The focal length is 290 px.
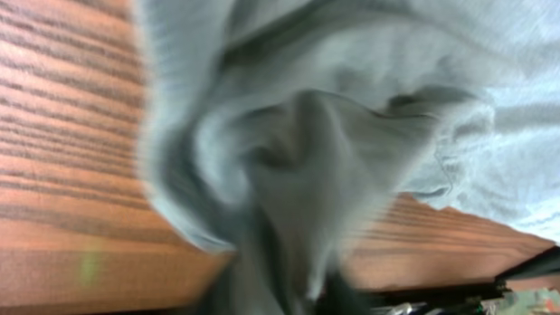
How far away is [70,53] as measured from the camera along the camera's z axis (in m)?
0.090

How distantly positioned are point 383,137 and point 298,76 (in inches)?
2.19

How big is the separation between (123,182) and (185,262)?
0.083 m

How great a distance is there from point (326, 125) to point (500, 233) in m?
0.315

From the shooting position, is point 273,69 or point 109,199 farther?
point 109,199

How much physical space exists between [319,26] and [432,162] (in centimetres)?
11.0

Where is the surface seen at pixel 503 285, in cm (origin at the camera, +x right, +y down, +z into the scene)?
(37.8, 21.6, 48.4)

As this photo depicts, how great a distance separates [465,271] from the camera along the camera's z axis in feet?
1.262

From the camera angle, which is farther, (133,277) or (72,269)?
(133,277)

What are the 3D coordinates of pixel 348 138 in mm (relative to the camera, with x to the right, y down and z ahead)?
(31, -8, 133)

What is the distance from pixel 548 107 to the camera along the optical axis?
0.166 meters

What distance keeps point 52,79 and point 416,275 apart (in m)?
0.376

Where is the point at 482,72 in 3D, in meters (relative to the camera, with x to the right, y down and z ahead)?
(0.094, -0.039, 0.134)

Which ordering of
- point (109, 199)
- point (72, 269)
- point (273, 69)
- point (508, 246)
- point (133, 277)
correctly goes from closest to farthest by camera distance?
point (273, 69), point (109, 199), point (72, 269), point (133, 277), point (508, 246)

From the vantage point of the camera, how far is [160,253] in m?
0.175

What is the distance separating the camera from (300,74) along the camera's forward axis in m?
0.110

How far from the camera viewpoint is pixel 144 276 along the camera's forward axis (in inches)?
7.41

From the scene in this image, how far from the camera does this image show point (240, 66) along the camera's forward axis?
0.103m

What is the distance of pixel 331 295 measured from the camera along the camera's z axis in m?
0.079

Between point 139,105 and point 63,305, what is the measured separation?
0.542 feet

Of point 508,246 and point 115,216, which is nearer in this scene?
point 115,216

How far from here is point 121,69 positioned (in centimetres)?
9.7

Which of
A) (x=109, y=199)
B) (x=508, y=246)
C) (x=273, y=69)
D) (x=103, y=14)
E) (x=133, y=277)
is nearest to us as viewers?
(x=103, y=14)
